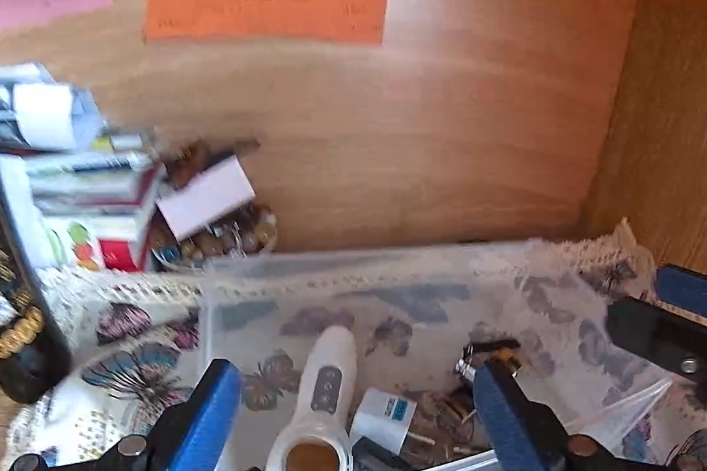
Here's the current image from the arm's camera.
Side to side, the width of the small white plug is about 29 mm.
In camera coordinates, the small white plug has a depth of 195 mm.
